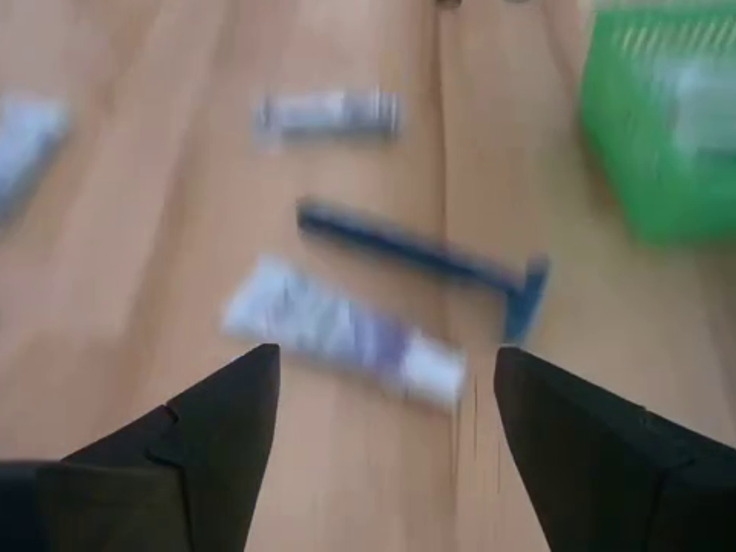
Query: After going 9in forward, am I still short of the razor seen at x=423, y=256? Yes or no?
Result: no
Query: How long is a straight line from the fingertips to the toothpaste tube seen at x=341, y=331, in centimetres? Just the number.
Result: 8.5
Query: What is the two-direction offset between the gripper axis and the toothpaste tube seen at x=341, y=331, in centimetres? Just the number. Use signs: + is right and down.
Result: [-1.4, 3.1]
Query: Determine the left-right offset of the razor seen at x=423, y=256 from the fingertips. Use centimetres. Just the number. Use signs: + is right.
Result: 2.1
